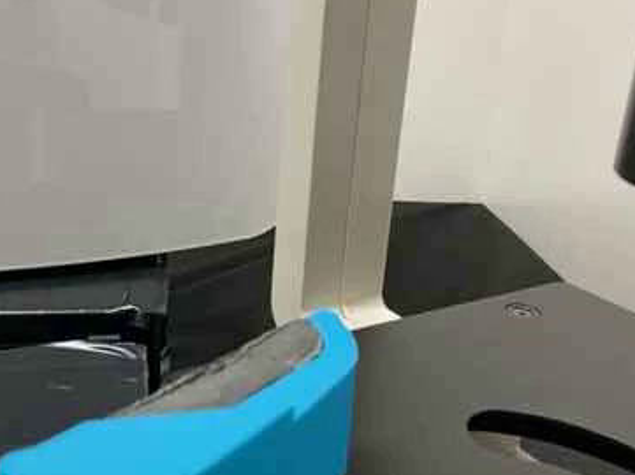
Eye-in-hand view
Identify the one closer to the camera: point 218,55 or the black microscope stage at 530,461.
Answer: the black microscope stage at 530,461
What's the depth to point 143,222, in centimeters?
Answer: 36.0 cm
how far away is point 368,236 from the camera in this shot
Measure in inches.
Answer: 11.7 in
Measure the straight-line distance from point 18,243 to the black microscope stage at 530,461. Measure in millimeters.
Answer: 241 mm
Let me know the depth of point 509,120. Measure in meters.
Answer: 1.027 m
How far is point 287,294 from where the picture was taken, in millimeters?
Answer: 298 mm
